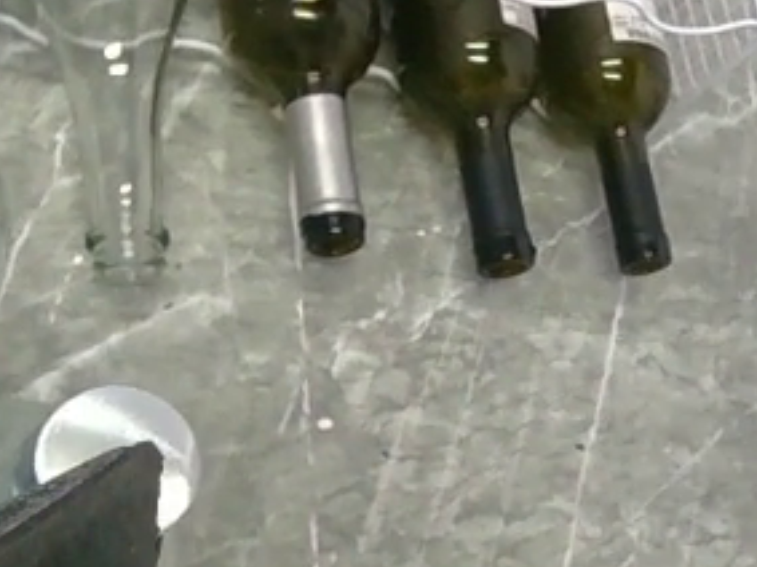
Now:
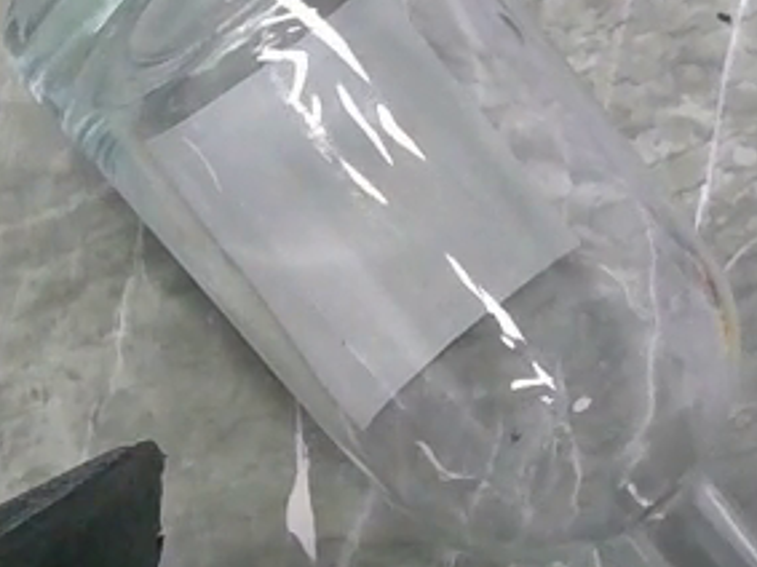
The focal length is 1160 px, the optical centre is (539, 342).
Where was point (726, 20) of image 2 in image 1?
[580, 448]
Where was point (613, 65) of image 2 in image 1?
[512, 476]
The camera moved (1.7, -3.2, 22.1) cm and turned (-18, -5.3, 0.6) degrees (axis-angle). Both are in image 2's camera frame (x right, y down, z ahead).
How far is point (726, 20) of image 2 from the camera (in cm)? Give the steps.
Same point in image 1: (580, 448)
Lens distortion: small
Without the rotation = (580, 448) rotated by (18, 5.3, -0.6) degrees = (690, 77)
Disparity in y = 77 - 20 = 57 px
Pixels from centre = 77 - 342 = -265 px
Depth = (focal length * move down - pixels from centre * move ahead) / disparity = (1160 * (-3.2) - (-265) * 22.1) / 57 = (-3712 - (-5856.5)) / 57 = 2144.5 / 57 = 37.6 cm
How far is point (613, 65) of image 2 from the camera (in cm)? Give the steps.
Same point in image 1: (512, 476)
Lens distortion: small
Without the rotation = (512, 476) rotated by (18, 5.3, -0.6) degrees = (620, 107)
Disparity in y = 107 - 65 = 42 px
Pixels from centre = 107 - 342 = -235 px
Depth = (focal length * move down - pixels from centre * move ahead) / disparity = (1160 * (-3.2) - (-235) * 22.1) / 42 = (-3712 - (-5193.5)) / 42 = 1481.5 / 42 = 35.3 cm
